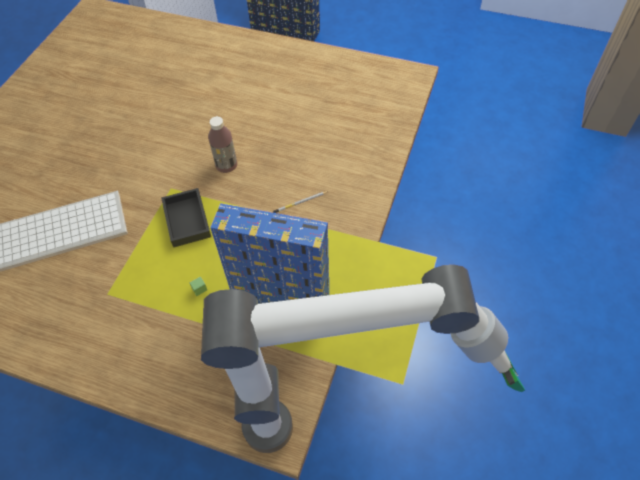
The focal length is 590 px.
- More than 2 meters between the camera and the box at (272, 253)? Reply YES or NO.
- NO
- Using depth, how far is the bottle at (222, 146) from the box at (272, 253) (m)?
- 0.45 meters
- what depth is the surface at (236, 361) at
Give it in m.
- 0.74 meters
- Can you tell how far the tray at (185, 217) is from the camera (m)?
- 1.39 meters
